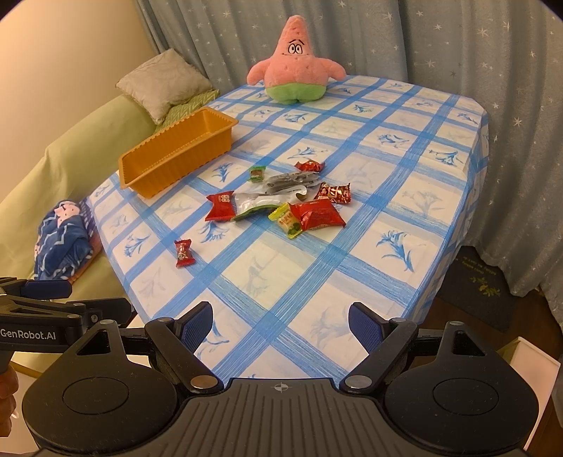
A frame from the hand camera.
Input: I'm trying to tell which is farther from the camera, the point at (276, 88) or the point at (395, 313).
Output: The point at (276, 88).
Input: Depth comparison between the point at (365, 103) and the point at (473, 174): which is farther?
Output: The point at (365, 103).
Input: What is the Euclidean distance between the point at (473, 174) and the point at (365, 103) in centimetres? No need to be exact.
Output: 33 centimeters.
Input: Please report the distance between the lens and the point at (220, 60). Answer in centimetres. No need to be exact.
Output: 117 centimeters.
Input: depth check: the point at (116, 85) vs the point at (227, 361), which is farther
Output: The point at (116, 85).
